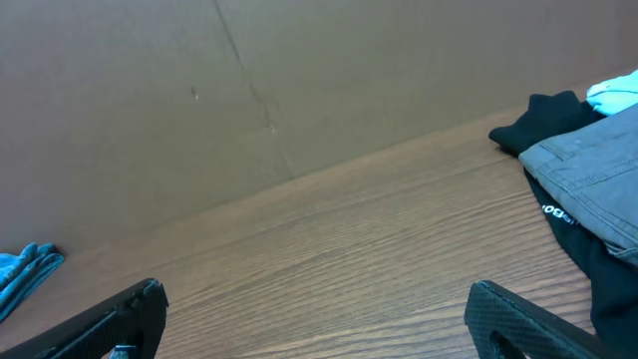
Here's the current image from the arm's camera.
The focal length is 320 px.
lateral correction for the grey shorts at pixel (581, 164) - right
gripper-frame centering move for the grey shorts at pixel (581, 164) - 0.276 m right / 0.054 m down
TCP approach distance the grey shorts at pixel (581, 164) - 0.241 m
